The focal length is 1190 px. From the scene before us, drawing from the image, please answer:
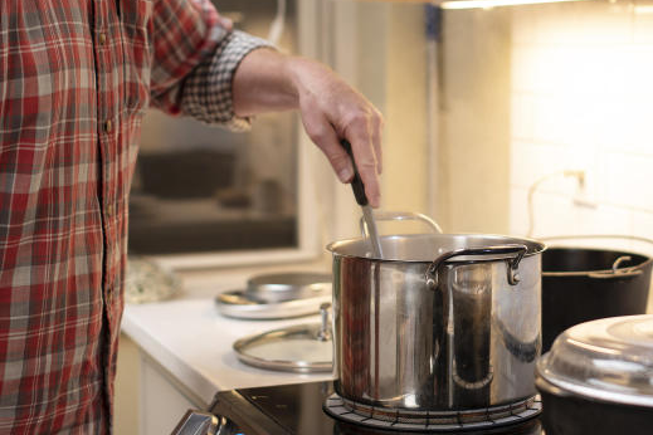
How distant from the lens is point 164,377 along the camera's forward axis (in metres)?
2.07

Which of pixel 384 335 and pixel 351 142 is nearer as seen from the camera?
pixel 384 335

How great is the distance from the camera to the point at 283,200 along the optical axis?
2989 millimetres

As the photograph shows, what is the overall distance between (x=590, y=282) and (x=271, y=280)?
2.58 feet

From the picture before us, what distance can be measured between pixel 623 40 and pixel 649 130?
0.17 metres

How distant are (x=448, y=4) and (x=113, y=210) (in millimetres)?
1006

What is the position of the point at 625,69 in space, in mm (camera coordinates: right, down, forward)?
(505, -249, 1968)

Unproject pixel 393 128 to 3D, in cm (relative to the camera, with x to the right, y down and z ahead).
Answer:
(15, -20, 274)

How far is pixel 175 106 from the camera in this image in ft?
6.38

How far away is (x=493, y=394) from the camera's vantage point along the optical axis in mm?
1381

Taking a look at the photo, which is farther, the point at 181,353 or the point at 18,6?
the point at 181,353

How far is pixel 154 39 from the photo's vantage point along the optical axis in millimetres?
1828

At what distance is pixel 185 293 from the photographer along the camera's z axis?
104 inches

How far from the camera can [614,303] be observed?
167 cm

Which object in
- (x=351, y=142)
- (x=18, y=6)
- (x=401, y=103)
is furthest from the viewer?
(x=401, y=103)

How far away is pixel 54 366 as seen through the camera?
55.7 inches

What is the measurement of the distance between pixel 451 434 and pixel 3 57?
641 mm

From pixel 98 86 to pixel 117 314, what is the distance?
28cm

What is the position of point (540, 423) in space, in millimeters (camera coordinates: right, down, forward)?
(255, 245, 1421)

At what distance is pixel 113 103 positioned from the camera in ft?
4.80

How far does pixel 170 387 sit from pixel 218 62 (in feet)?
1.80

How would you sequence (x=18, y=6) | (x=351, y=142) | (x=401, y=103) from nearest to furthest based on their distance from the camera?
1. (x=18, y=6)
2. (x=351, y=142)
3. (x=401, y=103)

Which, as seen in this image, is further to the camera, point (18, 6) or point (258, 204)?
point (258, 204)
